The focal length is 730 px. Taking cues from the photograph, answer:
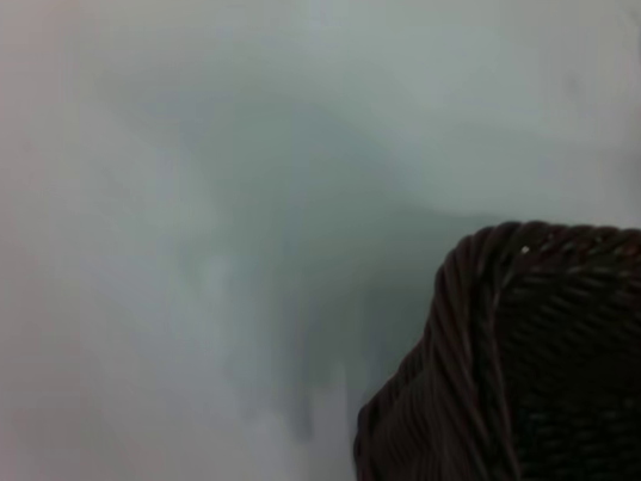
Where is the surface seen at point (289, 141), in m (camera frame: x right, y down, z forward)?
(-0.013, -0.042, 0.307)

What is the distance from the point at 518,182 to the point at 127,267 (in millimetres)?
178

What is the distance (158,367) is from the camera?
0.256 meters

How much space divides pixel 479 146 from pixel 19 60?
199 millimetres

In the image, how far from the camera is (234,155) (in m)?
0.297

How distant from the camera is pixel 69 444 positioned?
23.9cm

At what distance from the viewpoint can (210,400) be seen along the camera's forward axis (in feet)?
0.845

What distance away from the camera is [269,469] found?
255mm

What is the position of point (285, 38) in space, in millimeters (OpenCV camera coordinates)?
(-16, -92, 332)

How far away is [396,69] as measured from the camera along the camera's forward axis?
338 millimetres

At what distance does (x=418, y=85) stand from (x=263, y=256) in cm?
11.6

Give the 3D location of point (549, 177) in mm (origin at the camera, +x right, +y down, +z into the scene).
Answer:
(105, -29, 339)

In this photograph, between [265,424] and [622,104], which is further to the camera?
[622,104]

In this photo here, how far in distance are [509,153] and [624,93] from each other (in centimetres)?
8.2

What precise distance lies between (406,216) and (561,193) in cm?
8.0

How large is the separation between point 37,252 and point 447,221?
165 millimetres

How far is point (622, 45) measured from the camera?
1.262ft

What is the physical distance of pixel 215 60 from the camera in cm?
31.7

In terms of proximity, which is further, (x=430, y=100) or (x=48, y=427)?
(x=430, y=100)

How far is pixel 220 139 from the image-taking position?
299 mm
